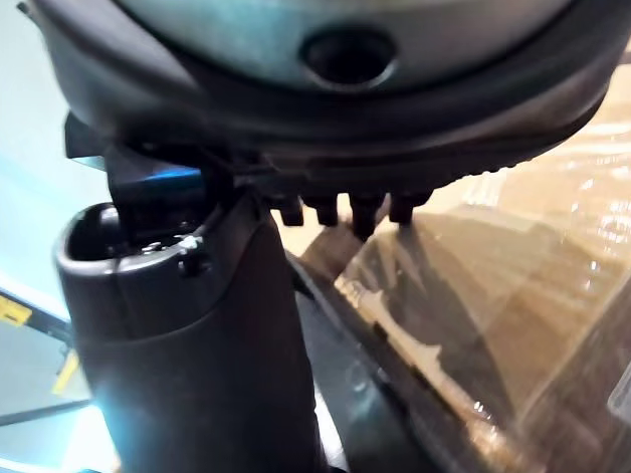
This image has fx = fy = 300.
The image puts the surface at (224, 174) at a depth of 6 centimetres.
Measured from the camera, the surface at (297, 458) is 8 centimetres away.
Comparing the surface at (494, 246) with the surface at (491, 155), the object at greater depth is the surface at (494, 246).
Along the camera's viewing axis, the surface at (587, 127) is 12 centimetres out.
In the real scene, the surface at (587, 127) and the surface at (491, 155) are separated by 9 centimetres, point to point.
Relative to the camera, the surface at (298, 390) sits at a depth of 7 centimetres.
